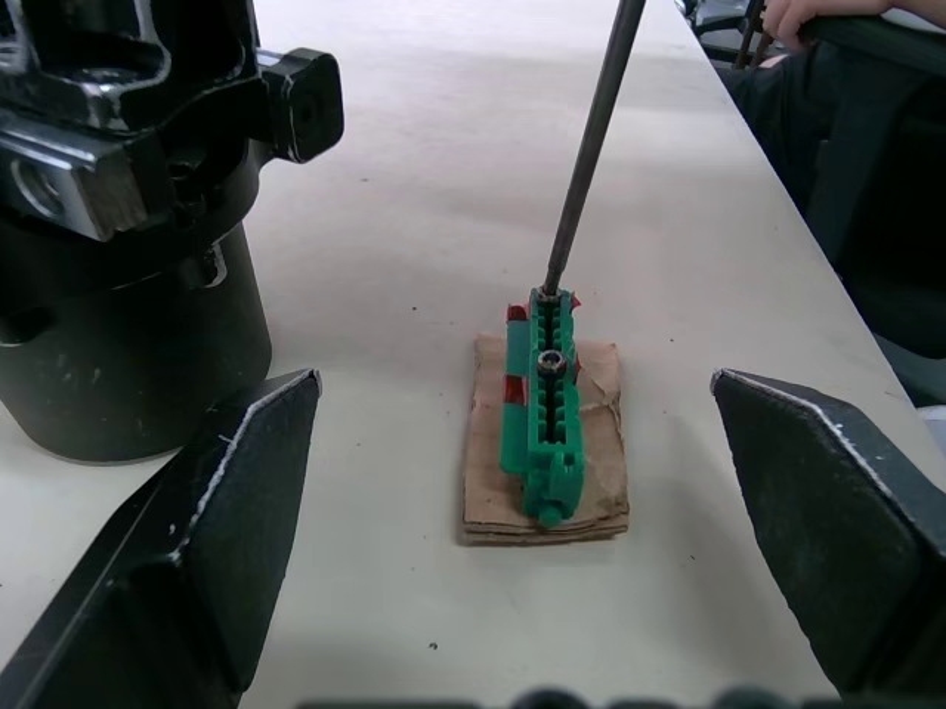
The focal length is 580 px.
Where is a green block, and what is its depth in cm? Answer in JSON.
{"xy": [543, 449], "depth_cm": 9.0}
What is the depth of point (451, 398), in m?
0.116
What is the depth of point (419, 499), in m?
0.097
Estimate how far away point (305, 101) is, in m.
0.076
